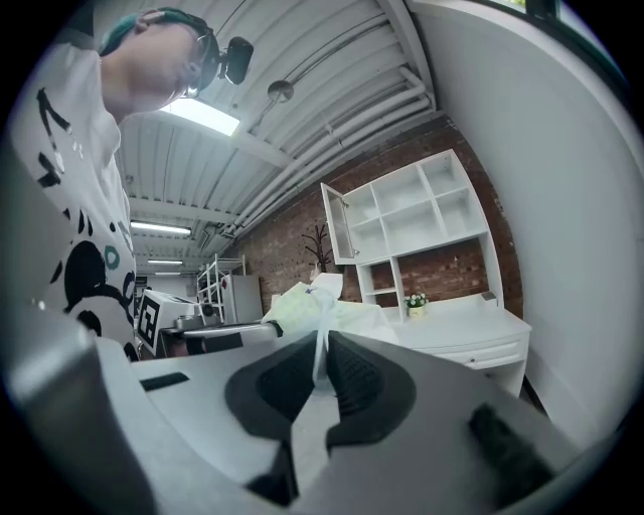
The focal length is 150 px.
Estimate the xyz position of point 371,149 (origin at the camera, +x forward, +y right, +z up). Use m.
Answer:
(1.509, 0.549, 1.248)

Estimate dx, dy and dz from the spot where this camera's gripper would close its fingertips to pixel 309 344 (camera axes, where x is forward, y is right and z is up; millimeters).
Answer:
(-11, -3, -8)

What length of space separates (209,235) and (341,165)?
341.3 centimetres

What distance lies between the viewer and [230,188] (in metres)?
2.26

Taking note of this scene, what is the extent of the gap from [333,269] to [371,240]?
0.53m

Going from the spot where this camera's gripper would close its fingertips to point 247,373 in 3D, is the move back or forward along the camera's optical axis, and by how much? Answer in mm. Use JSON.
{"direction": "back", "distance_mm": 53}

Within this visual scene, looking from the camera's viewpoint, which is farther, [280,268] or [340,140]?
[280,268]

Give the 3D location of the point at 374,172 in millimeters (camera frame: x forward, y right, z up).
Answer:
(1480, 545, 913)

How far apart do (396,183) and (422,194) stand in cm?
24.2

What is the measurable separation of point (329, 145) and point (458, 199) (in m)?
1.41

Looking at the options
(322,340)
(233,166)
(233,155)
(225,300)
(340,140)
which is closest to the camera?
(322,340)

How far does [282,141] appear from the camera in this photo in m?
1.62

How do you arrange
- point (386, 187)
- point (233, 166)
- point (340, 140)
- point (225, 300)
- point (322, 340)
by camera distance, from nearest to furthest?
point (322, 340) < point (386, 187) < point (340, 140) < point (233, 166) < point (225, 300)

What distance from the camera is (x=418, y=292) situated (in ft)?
3.93

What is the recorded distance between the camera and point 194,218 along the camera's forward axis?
243.5 cm

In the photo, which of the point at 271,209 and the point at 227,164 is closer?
the point at 227,164

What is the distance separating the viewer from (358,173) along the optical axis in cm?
160.3

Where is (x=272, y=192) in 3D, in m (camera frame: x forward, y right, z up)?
(2.136, -0.796, 0.970)

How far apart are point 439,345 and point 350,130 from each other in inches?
76.78

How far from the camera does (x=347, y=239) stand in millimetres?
1215

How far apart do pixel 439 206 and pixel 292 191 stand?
6.059 feet

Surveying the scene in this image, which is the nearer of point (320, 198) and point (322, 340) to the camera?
point (322, 340)

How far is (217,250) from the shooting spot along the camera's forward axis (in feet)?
13.25

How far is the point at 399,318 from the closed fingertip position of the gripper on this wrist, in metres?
1.25

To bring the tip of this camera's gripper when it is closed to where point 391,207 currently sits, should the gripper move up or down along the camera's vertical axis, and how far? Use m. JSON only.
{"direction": "up", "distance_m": 0.504}

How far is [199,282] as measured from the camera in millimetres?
4006

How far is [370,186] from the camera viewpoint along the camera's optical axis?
119.2 centimetres
